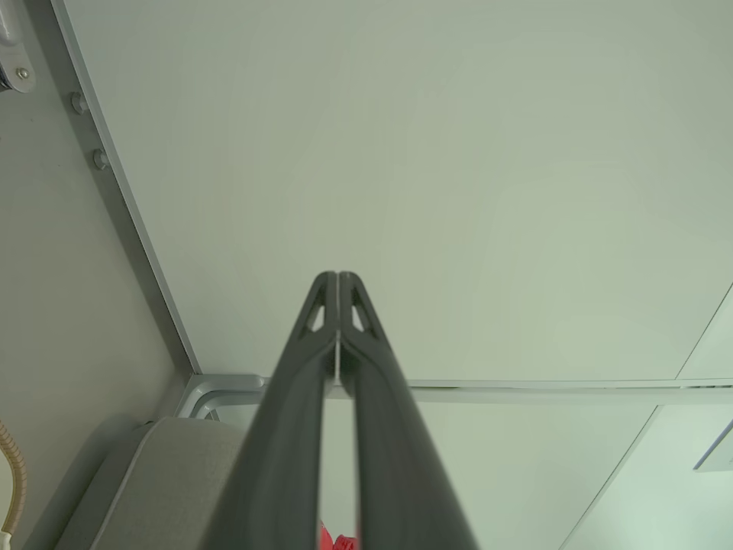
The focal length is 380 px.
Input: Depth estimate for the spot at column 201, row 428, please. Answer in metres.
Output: Close to 0.67 metres.
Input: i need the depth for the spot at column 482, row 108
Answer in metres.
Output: Roughly 0.56 metres from the viewpoint.
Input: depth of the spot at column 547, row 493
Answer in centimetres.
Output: Roughly 122 centimetres from the viewpoint.
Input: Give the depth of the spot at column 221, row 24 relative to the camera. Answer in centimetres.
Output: About 50 centimetres from the camera.
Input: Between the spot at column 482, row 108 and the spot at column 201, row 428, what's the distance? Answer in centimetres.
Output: Somewhere around 73 centimetres.
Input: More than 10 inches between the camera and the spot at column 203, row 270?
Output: yes
